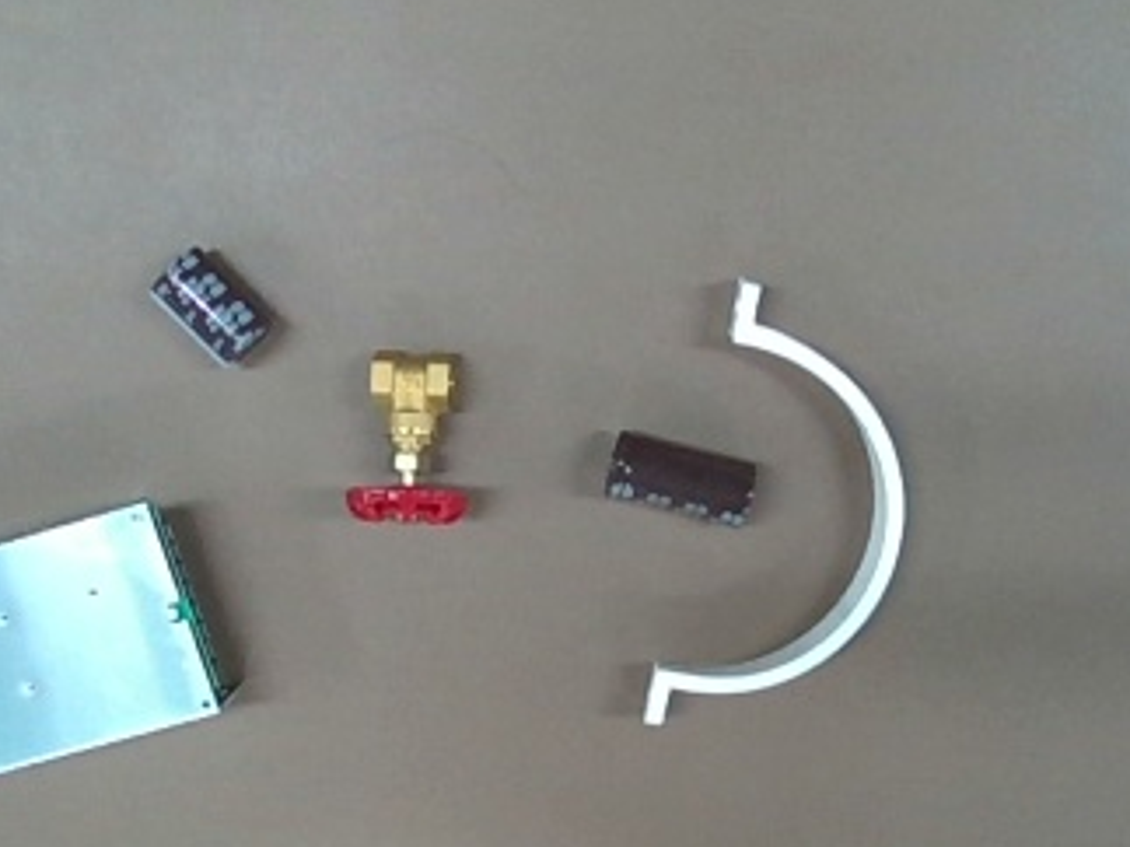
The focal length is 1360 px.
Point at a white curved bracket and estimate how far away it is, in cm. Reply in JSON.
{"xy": [792, 659], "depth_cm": 59.9}
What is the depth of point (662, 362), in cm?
59.9
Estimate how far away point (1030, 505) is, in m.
0.604
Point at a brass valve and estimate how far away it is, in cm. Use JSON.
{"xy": [411, 386], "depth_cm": 58.1}
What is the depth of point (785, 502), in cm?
60.9
